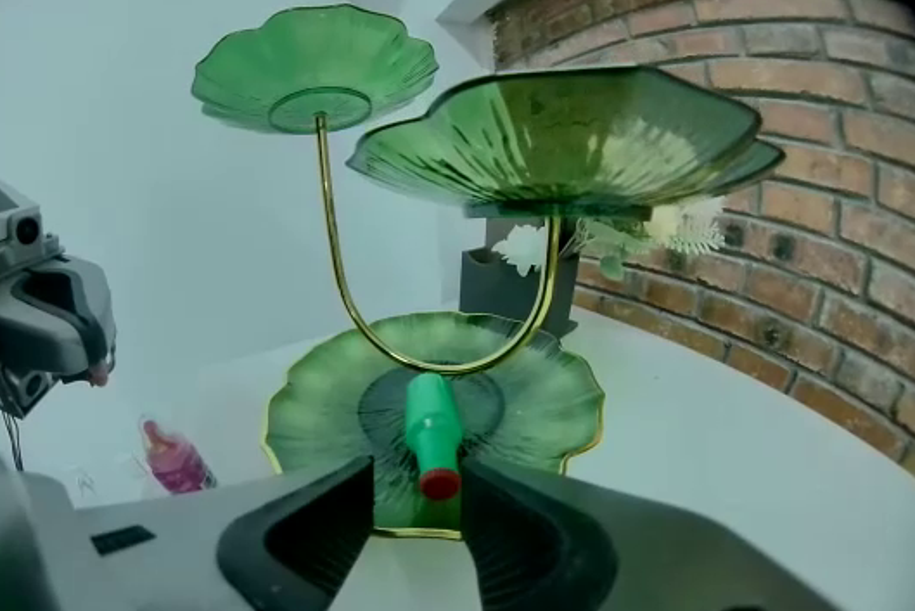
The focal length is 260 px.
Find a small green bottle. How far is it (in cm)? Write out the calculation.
Pixel: (429, 426)
Edges: (405, 437), (462, 437)
Size in pixels = 462 - 405 = 57 px
Actual size ≈ 3.3 cm
Distance from the camera = focal length * actual size / size in pixels = 260 * 3.3 / 57 = 15.1 cm
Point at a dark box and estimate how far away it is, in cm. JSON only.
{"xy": [499, 282], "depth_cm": 33.2}
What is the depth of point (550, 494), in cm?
6.1
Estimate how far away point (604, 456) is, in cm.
15.6
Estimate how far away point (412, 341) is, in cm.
29.4
